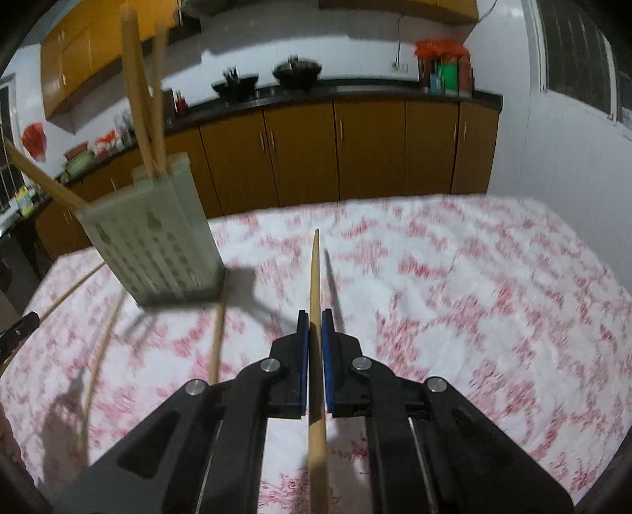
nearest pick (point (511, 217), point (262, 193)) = point (511, 217)
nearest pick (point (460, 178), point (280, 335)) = point (280, 335)
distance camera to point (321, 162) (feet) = 4.4
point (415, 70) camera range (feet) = 4.5
